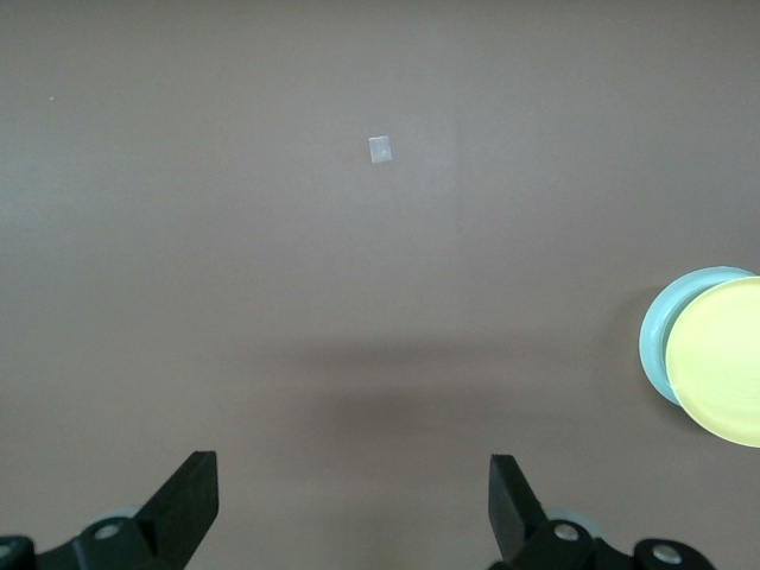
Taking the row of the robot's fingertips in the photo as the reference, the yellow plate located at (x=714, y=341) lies above it.
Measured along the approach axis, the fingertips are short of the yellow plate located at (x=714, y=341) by 29 cm.
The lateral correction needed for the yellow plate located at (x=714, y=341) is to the right.
